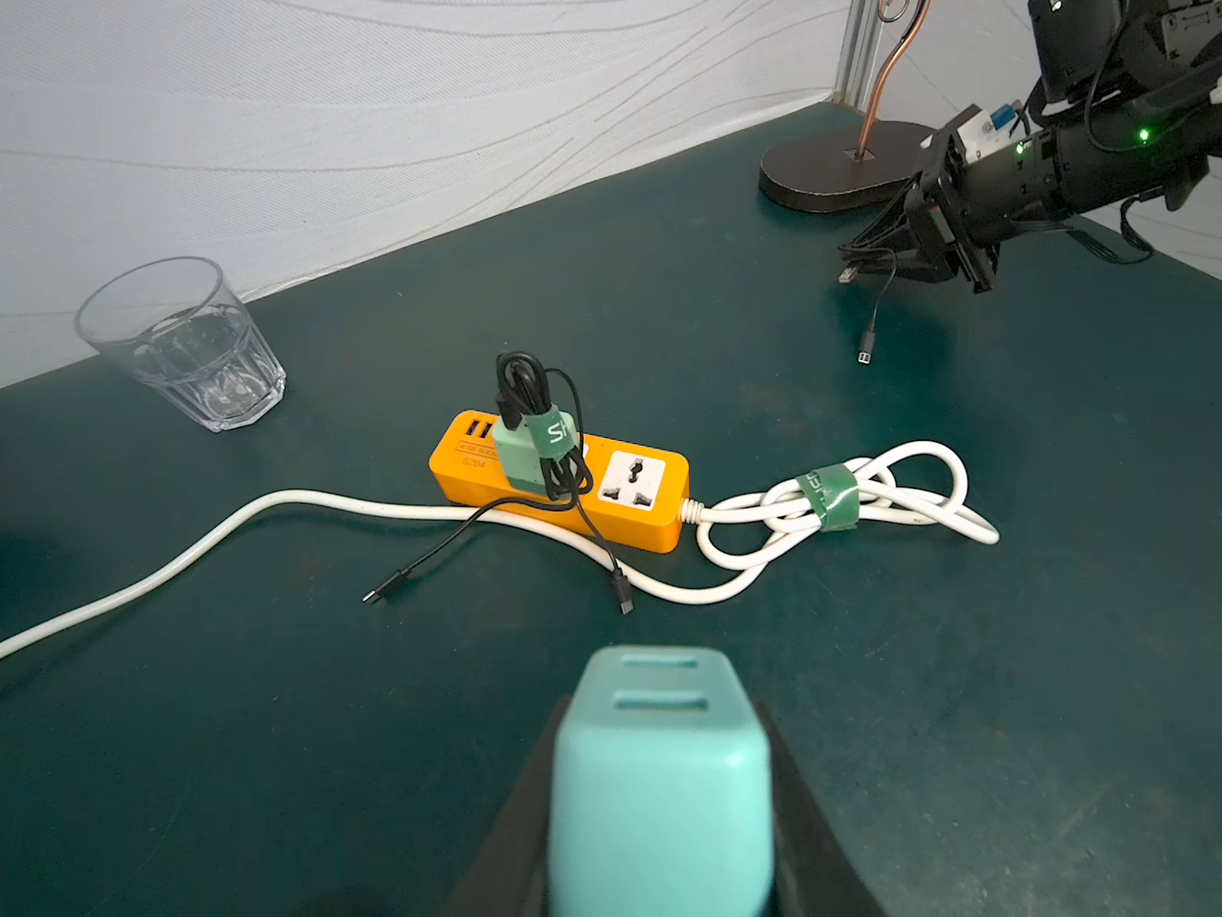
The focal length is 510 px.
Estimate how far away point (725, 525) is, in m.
0.316
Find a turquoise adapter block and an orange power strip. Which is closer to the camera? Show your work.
Turquoise adapter block: pixel (660, 845), depth ≈ 6.4 cm
Orange power strip: pixel (635, 501), depth ≈ 28.9 cm
Depths: 6.4 < 28.9
Closer: turquoise adapter block
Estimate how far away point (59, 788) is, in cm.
24.8
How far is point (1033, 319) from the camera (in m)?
0.410
